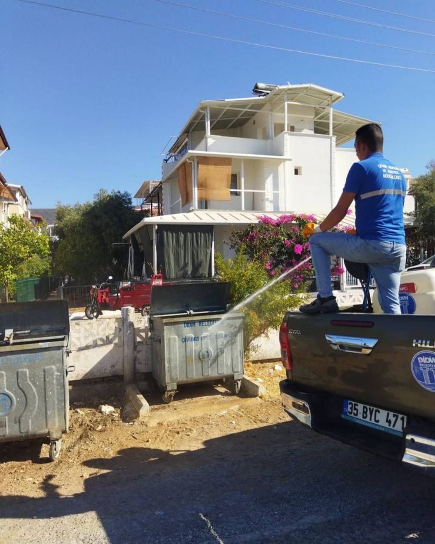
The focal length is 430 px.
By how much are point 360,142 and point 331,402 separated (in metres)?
2.09

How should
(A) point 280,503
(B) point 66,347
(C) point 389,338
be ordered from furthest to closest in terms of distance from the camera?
1. (B) point 66,347
2. (A) point 280,503
3. (C) point 389,338

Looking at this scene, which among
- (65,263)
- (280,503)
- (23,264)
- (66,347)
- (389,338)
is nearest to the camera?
(389,338)

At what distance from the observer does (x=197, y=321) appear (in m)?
5.91

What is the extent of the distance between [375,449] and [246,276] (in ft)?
15.9

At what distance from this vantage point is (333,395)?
3.26 meters

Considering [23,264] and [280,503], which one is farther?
[23,264]

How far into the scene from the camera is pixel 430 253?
19.3 meters

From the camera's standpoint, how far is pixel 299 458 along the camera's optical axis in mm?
4039

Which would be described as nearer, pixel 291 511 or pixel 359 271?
pixel 291 511

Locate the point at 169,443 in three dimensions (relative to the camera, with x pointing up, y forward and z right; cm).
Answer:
(-185, 462, -52)

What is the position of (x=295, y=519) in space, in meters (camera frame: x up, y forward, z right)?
(-1.70, 2.95, 0.53)

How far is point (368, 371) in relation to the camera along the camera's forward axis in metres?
2.80

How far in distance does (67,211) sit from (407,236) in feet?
69.1

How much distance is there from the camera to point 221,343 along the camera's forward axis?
6047 mm

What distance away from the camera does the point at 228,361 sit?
608cm

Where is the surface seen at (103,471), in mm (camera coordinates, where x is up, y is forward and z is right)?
(-1853, 4000, -1062)

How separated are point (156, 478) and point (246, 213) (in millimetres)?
14782

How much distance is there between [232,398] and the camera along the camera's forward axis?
238 inches

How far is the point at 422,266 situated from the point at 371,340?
2.03m

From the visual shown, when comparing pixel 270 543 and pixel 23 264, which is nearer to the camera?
pixel 270 543

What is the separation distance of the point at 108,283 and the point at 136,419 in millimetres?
11058

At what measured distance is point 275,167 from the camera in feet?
64.4
